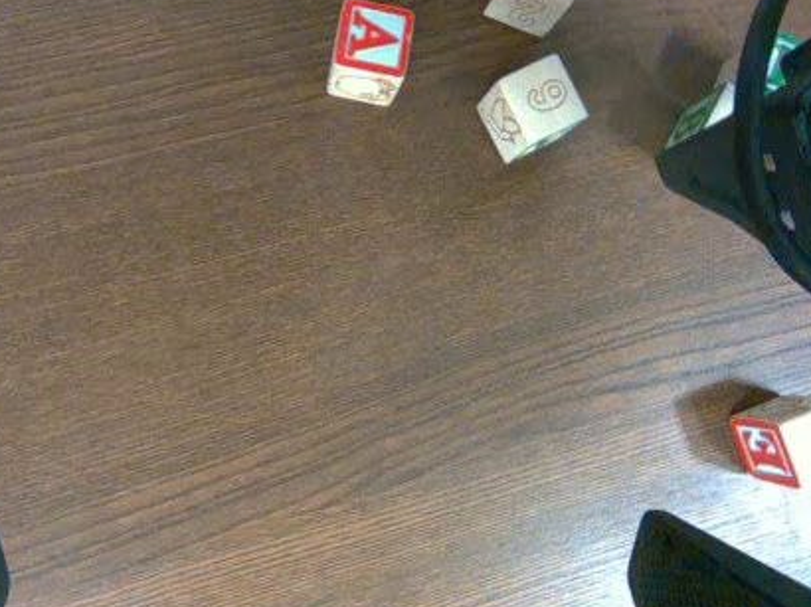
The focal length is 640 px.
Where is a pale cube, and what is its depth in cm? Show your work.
Pixel: (533, 109)
Edges: (514, 74), (549, 143)
Size in the image = sqrt((549 - 514)**2 + (143 - 74)**2) = 77 px
True size ~ 3.2 cm
Distance from the camera = focal length * true size / size in the image = 640 * 3.2 / 77 = 26.6 cm
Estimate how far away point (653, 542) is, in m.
0.090
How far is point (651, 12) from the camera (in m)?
0.307
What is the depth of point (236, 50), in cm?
28.9
